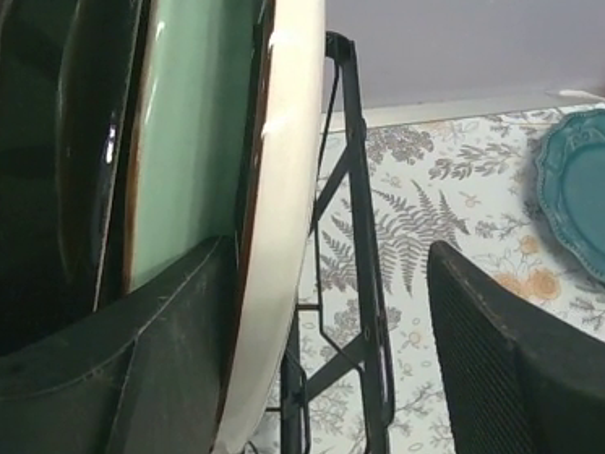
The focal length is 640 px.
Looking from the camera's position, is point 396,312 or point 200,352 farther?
point 396,312

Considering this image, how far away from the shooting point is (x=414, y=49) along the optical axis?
1.799 ft

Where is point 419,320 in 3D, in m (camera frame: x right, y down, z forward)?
(0.097, 0.076, 0.528)

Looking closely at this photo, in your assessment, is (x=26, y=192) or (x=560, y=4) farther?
(x=560, y=4)

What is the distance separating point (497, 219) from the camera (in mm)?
581

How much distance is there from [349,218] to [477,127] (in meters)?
0.176

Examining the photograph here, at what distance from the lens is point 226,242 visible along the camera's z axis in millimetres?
137

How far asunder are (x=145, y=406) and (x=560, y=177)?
58.7cm

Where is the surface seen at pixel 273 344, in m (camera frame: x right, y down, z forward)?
(-0.006, 0.023, 0.130)

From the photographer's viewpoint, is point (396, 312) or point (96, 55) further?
point (396, 312)

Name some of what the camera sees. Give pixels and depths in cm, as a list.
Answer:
- pale green plate (192, 137): 13.0 cm
- cream-rimmed plate (289, 104): 12.1 cm
- dark plate (70, 104): 11.2 cm

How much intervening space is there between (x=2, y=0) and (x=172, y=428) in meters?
0.070

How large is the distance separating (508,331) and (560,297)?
515 millimetres

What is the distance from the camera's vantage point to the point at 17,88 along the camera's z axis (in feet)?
0.335

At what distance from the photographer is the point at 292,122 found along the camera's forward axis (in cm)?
12.1

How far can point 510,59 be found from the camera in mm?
603

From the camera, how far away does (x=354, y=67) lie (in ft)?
1.025

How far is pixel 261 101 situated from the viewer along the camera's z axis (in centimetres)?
12.1
